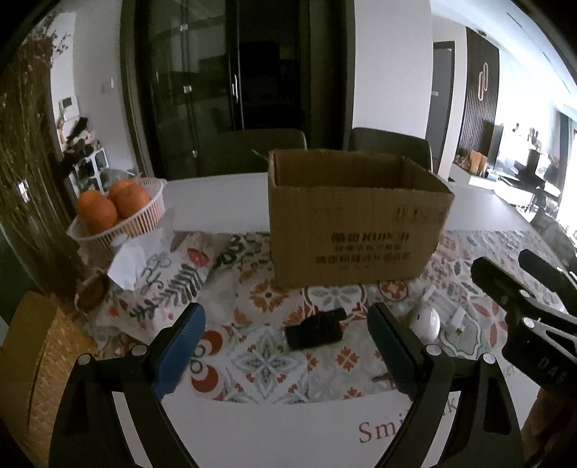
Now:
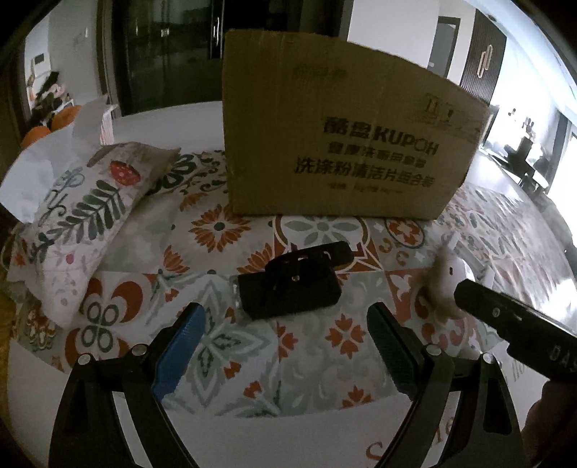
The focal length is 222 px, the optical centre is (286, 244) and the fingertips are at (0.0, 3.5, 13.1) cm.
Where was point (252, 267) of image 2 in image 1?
[291, 321]
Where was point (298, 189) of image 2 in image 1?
[318, 272]
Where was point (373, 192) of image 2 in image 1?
[367, 268]
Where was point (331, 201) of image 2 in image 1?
[340, 277]
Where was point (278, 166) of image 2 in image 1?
[305, 262]
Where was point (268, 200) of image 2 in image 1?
[299, 280]
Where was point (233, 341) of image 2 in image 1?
[282, 362]
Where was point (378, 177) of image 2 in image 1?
[368, 260]
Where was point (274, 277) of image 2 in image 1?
[305, 328]
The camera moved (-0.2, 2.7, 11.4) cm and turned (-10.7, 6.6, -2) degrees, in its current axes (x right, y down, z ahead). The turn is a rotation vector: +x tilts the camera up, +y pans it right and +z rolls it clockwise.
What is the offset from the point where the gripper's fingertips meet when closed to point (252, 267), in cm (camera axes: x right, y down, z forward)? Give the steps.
Match in image 1: (291, 321)
Lens distortion: small
With the camera's turn undone = (291, 321) rotated by (10.7, -6.6, 2) degrees = (264, 277)
Parallax in x = 264 − 252 = 12 px
Pixels from centre = 264 − 286 = -22 px
Depth = (focal length × move right − pixels from centre × move ahead) / parallax = (222 × (-0.2) − (-22) × 11.4) / 12 = (-44.4 − (-250.8)) / 12 = 206.4 / 12 = 17.2 cm
Right of the camera = (x − centre x) × depth / focal length = (252 − 286) × 17.2 / 222 = -2.6 cm
Down from the camera = (y − centre y) × depth / focal length = (267 − 244) × 17.2 / 222 = 1.8 cm
From the fingertips = (right, down, depth) − fingertips = (-2.6, 1.8, 17.2) − (0.0, 3.5, 13.1) = (-2.6, -1.7, 4.1) cm
Between the fingers? no
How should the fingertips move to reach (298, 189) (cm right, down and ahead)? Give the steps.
Match in image 1: (318, 272)
Lens distortion: small
With the camera's turn undone = (318, 272) rotated by (10.7, -6.6, 2) degrees = (292, 231)
Parallax in y = 231 − 189 = 42 px
Pixels from centre = 231 − 244 = -13 px
Depth = (focal length × move down − pixels from centre × move ahead) / parallax = (222 × 2.7 − (-13) × 11.4) / 42 = (599.4 − (-148.2)) / 42 = 747.6 / 42 = 17.8 cm
Right of the camera = (x − centre x) × depth / focal length = (298 − 286) × 17.8 / 222 = 1.0 cm
Down from the camera = (y − centre y) × depth / focal length = (189 − 244) × 17.8 / 222 = -4.4 cm
From the fingertips = (right, down, depth) − fingertips = (1.0, -4.4, 17.8) − (0.0, 3.5, 13.1) = (1.0, -7.9, 4.7) cm
Between the fingers? no
